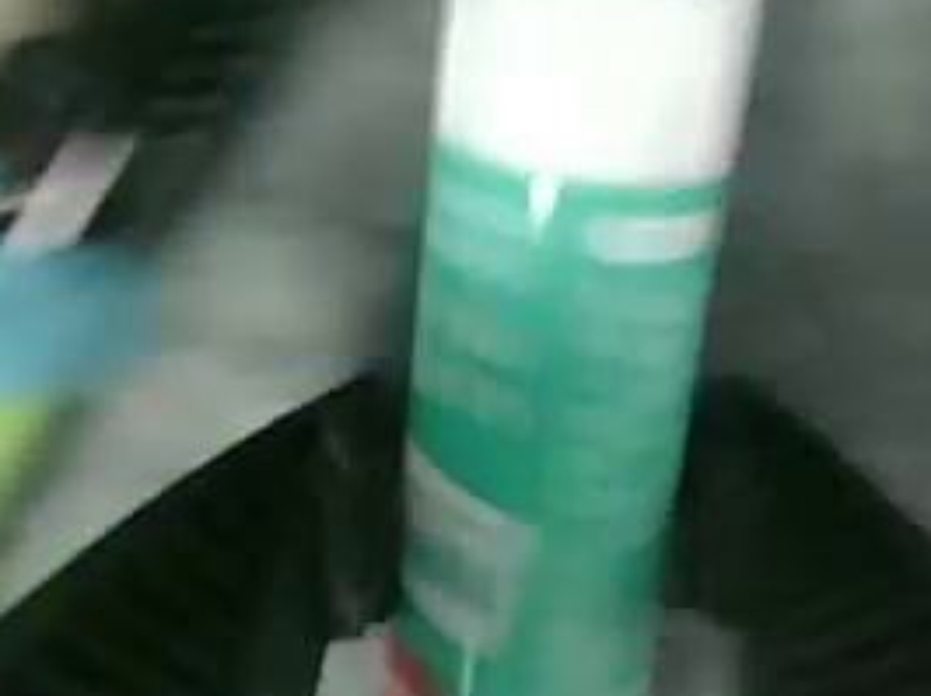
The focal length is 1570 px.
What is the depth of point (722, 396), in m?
0.12
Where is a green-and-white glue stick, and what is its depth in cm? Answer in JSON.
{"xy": [572, 194], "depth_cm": 9.8}
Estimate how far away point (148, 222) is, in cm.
11.2
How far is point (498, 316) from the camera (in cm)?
10.2
